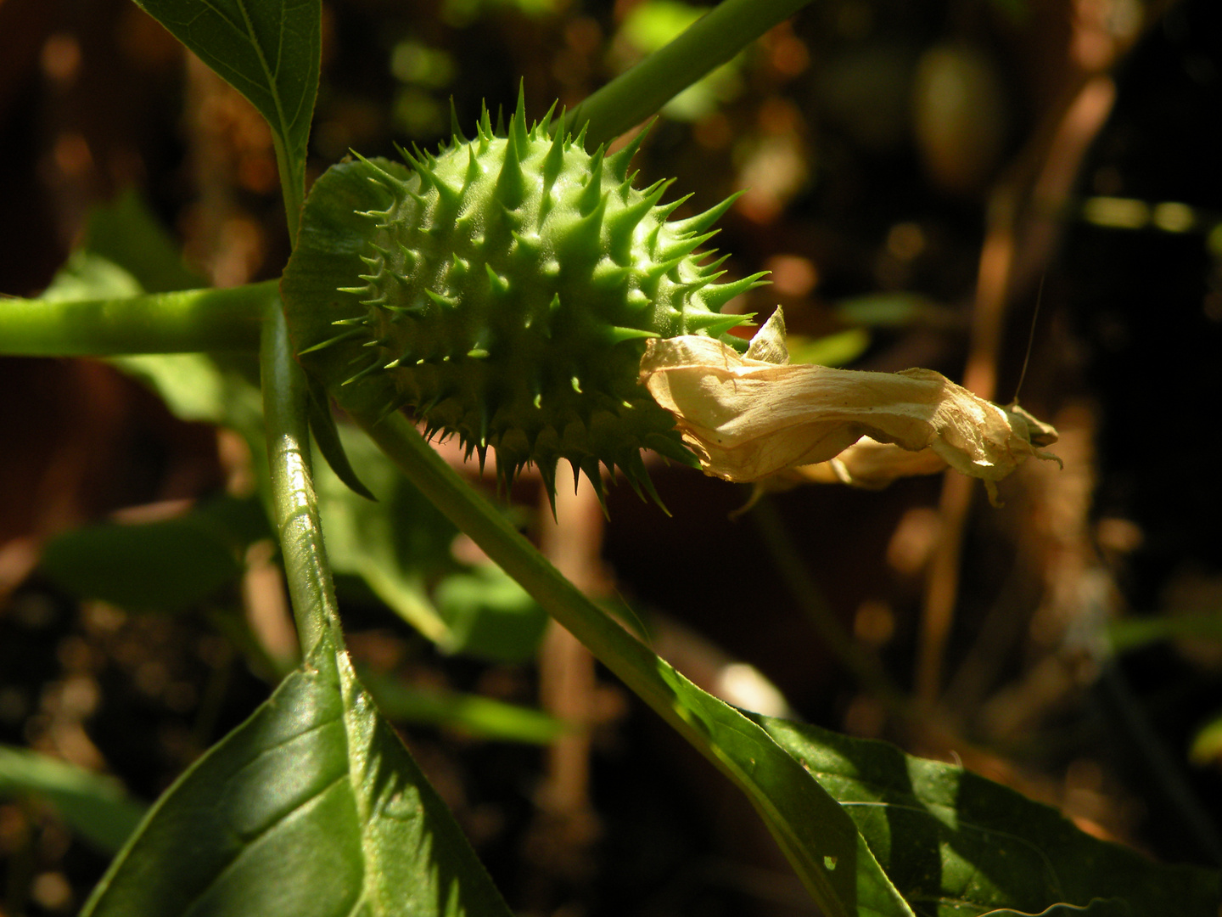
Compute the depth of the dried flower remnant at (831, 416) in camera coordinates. Approximately 11.3 centimetres.
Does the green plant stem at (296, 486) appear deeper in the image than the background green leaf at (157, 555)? No.
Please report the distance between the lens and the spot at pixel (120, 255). Approximately 19.9 centimetres.
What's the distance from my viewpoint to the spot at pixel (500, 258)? Approximately 11.5 centimetres.
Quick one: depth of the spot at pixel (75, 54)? Approximately 26.8 centimetres.
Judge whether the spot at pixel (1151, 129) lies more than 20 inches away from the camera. No.
